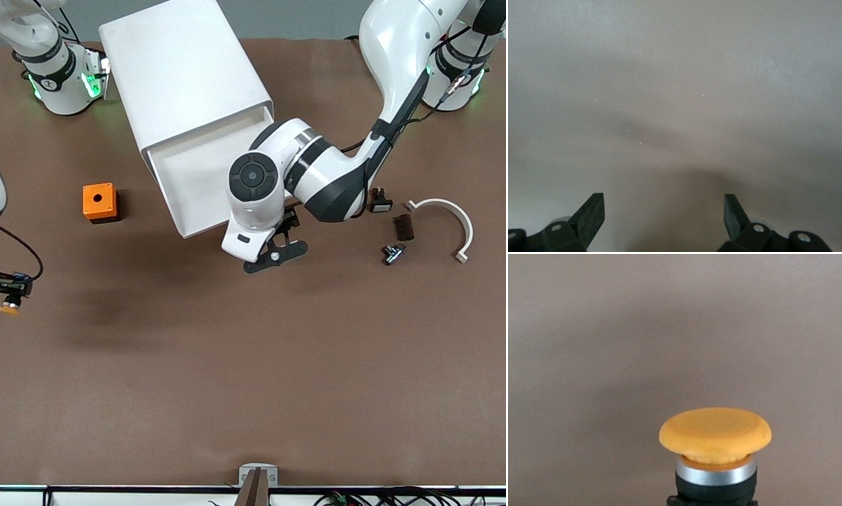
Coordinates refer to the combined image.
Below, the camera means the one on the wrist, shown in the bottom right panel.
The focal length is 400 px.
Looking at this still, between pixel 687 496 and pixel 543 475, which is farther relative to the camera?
pixel 543 475

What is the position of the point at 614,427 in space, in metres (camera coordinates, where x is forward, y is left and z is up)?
(0.371, 0.053, -0.043)

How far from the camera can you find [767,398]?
1.128ft

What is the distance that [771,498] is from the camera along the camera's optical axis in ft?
1.200

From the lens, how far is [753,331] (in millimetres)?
332

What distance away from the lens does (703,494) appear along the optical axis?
13.8cm

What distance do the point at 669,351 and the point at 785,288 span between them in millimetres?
110

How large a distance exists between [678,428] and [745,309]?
205 millimetres

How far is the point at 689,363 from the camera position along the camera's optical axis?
1.135 ft

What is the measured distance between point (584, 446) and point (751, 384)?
16.1 cm

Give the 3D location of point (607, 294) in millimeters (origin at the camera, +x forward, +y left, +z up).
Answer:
(342, 53, 69)

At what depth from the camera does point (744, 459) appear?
5.49 inches

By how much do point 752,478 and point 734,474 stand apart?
10 mm

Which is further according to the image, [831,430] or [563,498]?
[563,498]

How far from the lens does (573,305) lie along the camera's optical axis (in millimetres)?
349

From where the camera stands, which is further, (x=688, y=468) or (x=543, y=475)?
(x=543, y=475)

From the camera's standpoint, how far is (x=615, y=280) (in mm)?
338

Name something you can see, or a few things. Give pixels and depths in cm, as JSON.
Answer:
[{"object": "button", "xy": [714, 461], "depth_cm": 13.7}]
